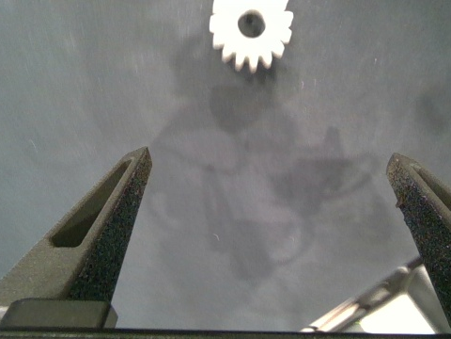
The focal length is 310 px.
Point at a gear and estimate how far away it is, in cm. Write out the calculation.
Position in the image: (249, 23)
Edges: (213, 36), (290, 36)
Size in pixels = 290 - 213 = 77 px
Real size ≈ 4.0 cm
Depth = focal length · real size / size in pixels = 310 · 4.0 / 77 = 16.1 cm
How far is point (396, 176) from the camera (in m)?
0.117
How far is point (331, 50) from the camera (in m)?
0.187
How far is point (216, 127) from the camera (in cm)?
19.6
